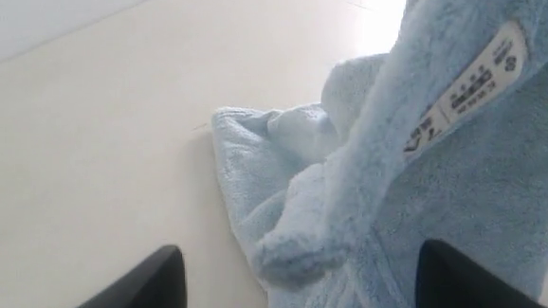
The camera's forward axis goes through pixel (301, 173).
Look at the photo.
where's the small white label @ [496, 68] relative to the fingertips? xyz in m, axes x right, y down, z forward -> [0.065, -0.068, 0.042]
